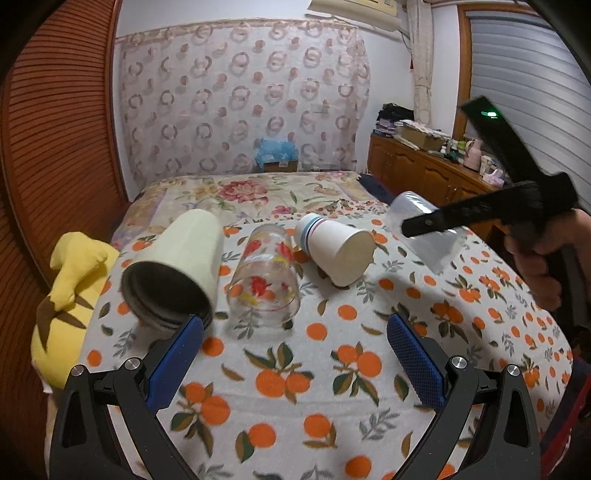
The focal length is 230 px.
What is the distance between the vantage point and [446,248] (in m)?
0.177

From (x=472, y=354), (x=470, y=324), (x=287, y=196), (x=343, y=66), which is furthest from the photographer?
(x=343, y=66)

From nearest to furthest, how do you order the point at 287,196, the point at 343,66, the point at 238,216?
the point at 238,216 → the point at 287,196 → the point at 343,66

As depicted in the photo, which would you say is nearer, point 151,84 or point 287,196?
point 287,196

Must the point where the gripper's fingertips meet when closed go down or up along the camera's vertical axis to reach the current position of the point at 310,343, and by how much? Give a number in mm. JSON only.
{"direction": "down", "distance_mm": 52}

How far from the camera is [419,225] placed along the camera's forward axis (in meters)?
0.183

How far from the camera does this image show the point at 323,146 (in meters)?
2.001

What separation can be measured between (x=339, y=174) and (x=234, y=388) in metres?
1.497

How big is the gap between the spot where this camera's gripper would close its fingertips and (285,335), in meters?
0.090

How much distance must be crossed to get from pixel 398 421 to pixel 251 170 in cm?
214.4

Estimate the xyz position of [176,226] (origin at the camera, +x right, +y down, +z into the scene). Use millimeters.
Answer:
(-121, -25, 210)

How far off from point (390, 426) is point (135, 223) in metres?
0.991

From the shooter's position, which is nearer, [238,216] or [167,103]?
[238,216]

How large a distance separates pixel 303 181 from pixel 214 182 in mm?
527

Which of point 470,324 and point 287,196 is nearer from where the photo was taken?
point 470,324

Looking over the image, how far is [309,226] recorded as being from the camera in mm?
273

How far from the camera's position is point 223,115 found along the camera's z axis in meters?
1.643

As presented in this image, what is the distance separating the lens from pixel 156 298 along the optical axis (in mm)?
201

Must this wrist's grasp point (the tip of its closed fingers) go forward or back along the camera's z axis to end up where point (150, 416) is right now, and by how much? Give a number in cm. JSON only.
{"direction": "back", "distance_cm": 8.9}

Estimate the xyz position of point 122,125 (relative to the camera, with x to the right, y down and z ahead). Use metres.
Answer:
(-1.556, -1.131, 1.364)

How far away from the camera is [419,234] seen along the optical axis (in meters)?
0.189

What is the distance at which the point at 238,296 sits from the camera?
0.235 m

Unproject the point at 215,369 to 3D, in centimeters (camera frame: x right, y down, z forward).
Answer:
(-7.0, 10.3, 17.1)

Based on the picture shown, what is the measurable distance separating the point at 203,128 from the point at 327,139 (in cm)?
114.3

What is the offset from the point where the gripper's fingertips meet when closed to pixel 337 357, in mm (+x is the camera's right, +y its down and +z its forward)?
(39, 62, 58)

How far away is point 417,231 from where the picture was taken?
0.618 feet

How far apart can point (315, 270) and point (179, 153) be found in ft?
6.578
